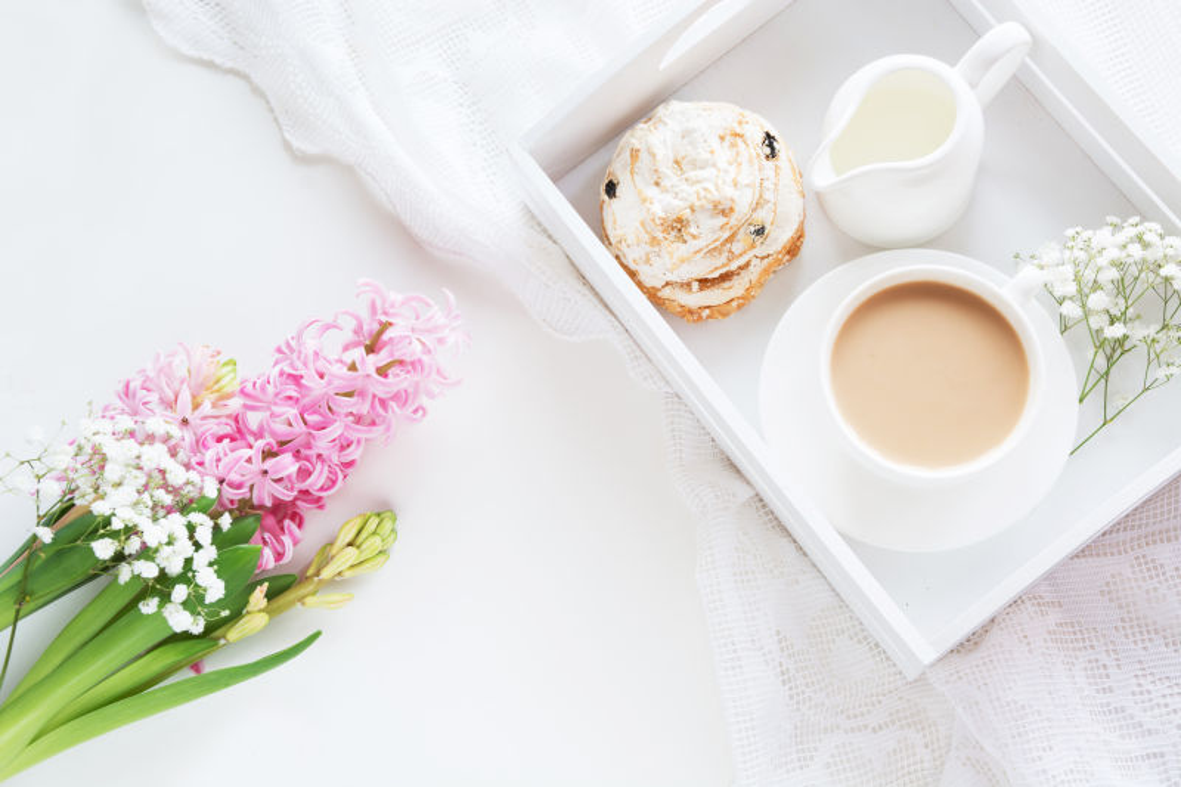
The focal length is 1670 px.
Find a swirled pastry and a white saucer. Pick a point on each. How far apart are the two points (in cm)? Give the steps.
Swirled pastry: pixel (703, 207), depth ~ 74.4 cm
White saucer: pixel (874, 492), depth ~ 73.6 cm
Offset across the image ~ 14.7 cm
Depth offset = 74.4 - 73.6 = 0.8 cm
Total distance = sqrt(offset across the image**2 + depth offset**2) = sqrt(14.7**2 + 0.8**2) = 14.7 cm
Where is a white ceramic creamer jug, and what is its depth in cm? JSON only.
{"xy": [911, 141], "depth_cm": 75.3}
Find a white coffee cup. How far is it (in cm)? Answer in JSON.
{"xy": [1003, 306], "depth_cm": 71.7}
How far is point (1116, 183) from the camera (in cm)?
77.0
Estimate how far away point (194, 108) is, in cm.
82.7
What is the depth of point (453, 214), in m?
0.80
